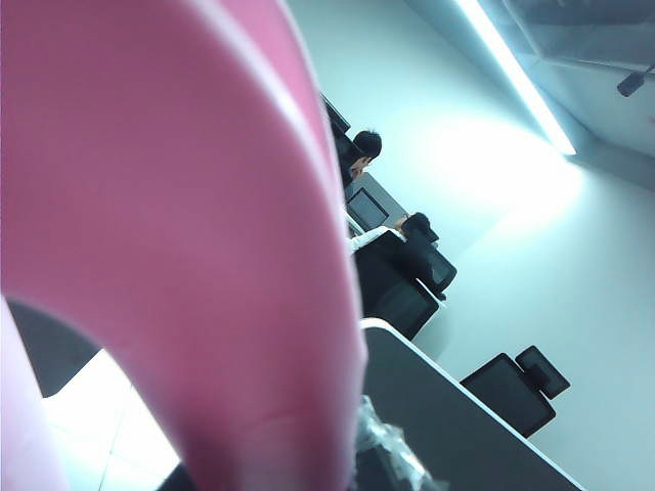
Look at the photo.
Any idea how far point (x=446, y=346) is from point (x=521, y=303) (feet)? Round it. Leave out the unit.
2

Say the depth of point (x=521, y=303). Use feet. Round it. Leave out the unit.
10

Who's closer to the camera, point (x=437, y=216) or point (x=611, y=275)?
point (x=611, y=275)

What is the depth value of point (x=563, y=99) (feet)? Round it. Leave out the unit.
11

